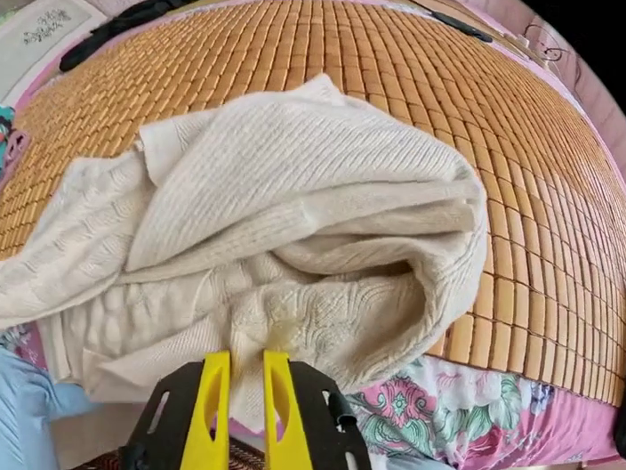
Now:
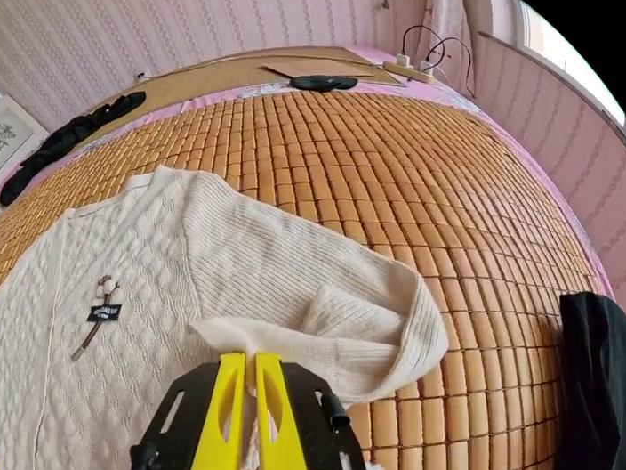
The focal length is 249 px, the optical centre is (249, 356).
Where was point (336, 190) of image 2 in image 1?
[515, 116]
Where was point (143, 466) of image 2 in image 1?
on the gripper
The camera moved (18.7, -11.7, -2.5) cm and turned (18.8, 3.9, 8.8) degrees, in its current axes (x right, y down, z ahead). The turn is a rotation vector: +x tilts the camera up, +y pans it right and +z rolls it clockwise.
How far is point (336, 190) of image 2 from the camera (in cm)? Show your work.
Match in image 1: (515, 116)
Lens distortion: too large to triangulate
Depth ≈ 24.3 cm
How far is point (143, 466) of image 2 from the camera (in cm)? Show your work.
Match in image 1: it moves with the camera, so can't triangulate
Depth ≈ 6.6 cm
